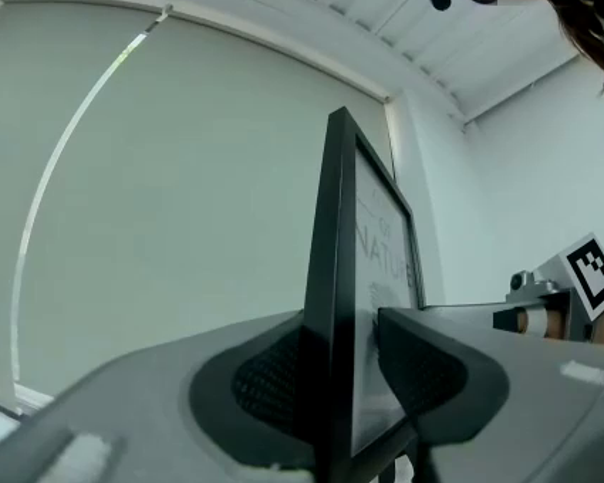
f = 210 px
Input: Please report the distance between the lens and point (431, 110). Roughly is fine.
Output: about 142 centimeters
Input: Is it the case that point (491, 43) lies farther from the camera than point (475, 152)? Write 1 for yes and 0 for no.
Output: 0
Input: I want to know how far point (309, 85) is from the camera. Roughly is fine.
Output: about 117 centimeters
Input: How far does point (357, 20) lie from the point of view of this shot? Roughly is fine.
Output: about 106 centimeters
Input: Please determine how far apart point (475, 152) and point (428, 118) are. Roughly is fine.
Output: about 81 centimeters
